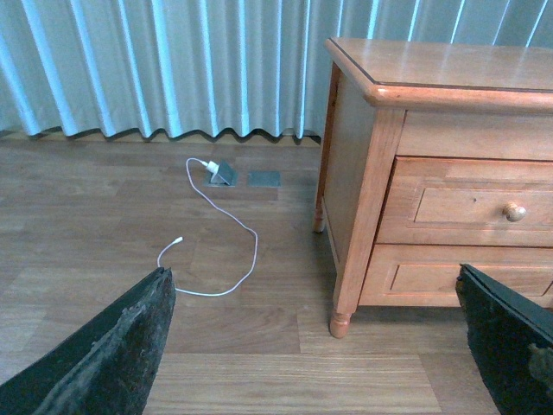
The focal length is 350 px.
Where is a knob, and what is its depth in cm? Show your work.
Pixel: (513, 212)
Edge pixels: (504, 207), (523, 217)
Span in the image = √((523 - 504)² + (217 - 207)²) = 21 px
True span ≈ 3.0 cm
Distance from the camera = focal length · true span / span in the image = 350 · 3.0 / 21 = 50.0 cm
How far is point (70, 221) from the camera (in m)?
1.02
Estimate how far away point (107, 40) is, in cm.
129.3
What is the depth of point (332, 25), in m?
1.31
